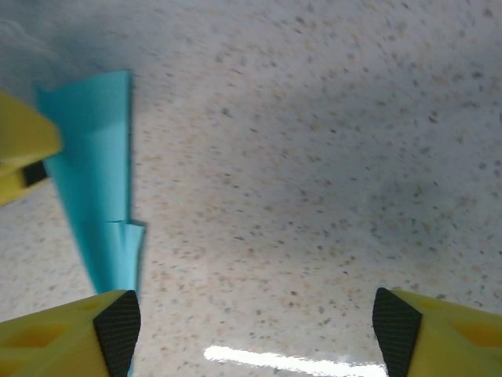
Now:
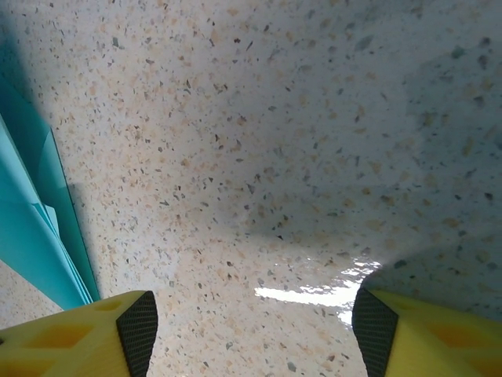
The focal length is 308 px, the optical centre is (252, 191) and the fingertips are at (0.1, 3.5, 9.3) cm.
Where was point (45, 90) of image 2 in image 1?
[137, 132]
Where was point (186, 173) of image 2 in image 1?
[267, 215]
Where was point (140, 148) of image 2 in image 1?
[225, 191]
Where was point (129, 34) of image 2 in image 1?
[240, 109]
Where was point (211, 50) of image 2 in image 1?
[310, 133]
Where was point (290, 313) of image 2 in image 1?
[345, 337]
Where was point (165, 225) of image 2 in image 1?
[236, 256]
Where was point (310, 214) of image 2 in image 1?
[374, 256]
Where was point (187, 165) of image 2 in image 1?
[270, 210]
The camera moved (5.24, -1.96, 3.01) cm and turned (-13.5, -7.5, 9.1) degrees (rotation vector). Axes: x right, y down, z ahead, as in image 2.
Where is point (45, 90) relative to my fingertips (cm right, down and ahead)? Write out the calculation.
In image 1: (137, 132)
Lens distortion: small
Without the rotation = (137, 132) rotated by (13.5, 7.5, -9.1) degrees = (161, 73)
Disparity in x = 161 - 45 = 116 px
Pixels from centre = 161 - 252 = -91 px
Depth = (focal length · move right - pixels from centre · move ahead) / disparity = (308 · 5.24 - (-91) · 3.01) / 116 = (1613.92 - (-273.91)) / 116 = 1887.83 / 116 = 16.3 cm
Right of the camera = (x - centre x) · depth / focal length = (45 - 252) · 16.3 / 308 = -11.0 cm
Down from the camera = (y - centre y) · depth / focal length = (90 - 191) · 16.3 / 308 = -5.3 cm
From the fingertips = (right, down, depth) - fingertips = (-11.0, -5.3, 16.3) - (0.1, 3.5, 9.3) = (-11.1, -8.8, 7.0) cm
Between the fingers? no
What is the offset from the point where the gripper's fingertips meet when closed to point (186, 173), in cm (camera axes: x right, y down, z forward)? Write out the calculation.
In image 1: (267, 215)
Lens distortion: small
Without the rotation = (267, 215) rotated by (13.5, 7.5, -9.1) degrees = (306, 136)
Disparity in x = 306 - 186 = 120 px
Pixels from centre = 306 - 252 = 54 px
Depth = (focal length · move right - pixels from centre · move ahead) / disparity = (308 · 5.24 - 54 · 3.01) / 120 = (1613.92 - 162.54) / 120 = 1451.38 / 120 = 12.1 cm
Right of the camera = (x - centre x) · depth / focal length = (186 - 252) · 12.1 / 308 = -2.6 cm
Down from the camera = (y - centre y) · depth / focal length = (173 - 191) · 12.1 / 308 = -0.7 cm
From the fingertips = (right, down, depth) - fingertips = (-2.6, -0.7, 12.1) - (0.1, 3.5, 9.3) = (-2.7, -4.2, 2.8) cm
Between the fingers? no
